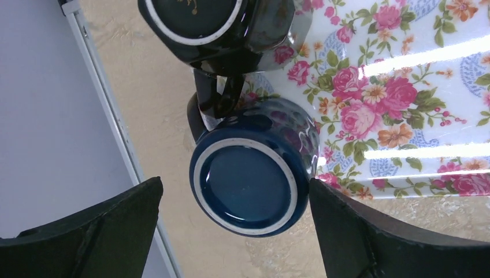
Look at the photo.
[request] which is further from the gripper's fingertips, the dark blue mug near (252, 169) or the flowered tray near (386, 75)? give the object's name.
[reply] The flowered tray
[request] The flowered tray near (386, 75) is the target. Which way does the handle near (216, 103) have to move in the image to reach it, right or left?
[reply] Right
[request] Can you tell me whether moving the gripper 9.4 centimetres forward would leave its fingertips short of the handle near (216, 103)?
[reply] No
